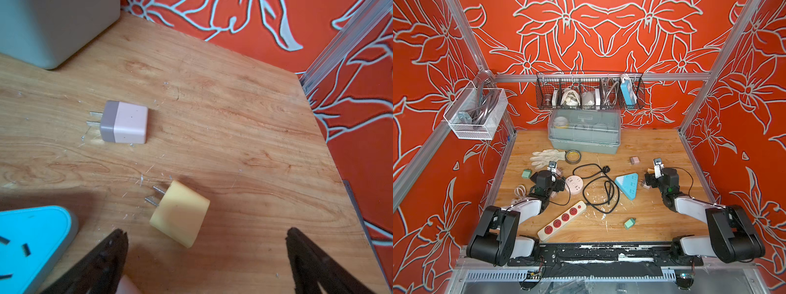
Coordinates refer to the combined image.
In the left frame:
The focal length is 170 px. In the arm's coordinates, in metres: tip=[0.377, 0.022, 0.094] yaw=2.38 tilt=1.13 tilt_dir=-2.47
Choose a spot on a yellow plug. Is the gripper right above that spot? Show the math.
Yellow plug: pixel (179, 213)
Going straight down, the gripper lands at: (181, 252)
Error right in the picture ≈ -0.009 m
Error up in the picture ≈ 0.026 m
Picture right, in the arm's axes = (cos(yaw), sin(yaw)) = (cos(2.38), sin(2.38)) = (-0.724, 0.690)
Picture up, in the arm's axes = (-sin(yaw), cos(yaw)) = (-0.690, -0.724)
Move = error right × picture right + error up × picture up = -0.009 × (-0.724, 0.690) + 0.026 × (-0.690, -0.724) = (-0.011, -0.025) m
New position = tip + move = (0.377, 0.022) + (-0.011, -0.025) = (0.366, -0.003) m
Distance to move = √((-0.011)² + (-0.025)²) = 0.027 m
Lined up (within 0.02 m)? 0.027 ≥ 0.02, so no
